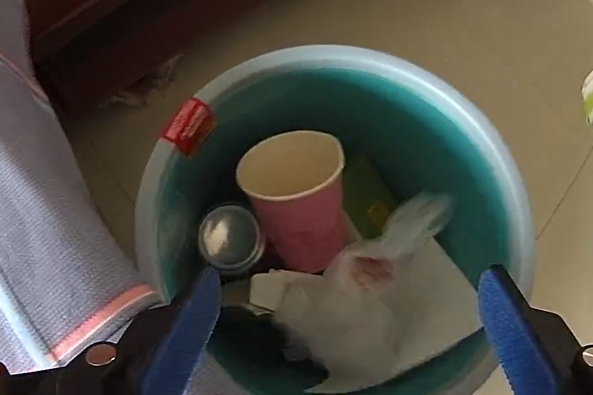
Which side of the round teal bin seen at x=503, y=158 would you tap to send it toward the middle of the picture, left or right?
a: right
b: left
a
Pulling the round teal bin seen at x=503, y=158 to centre it in the picture: is the trailing edge its right or left side?
a: left
b: right
b
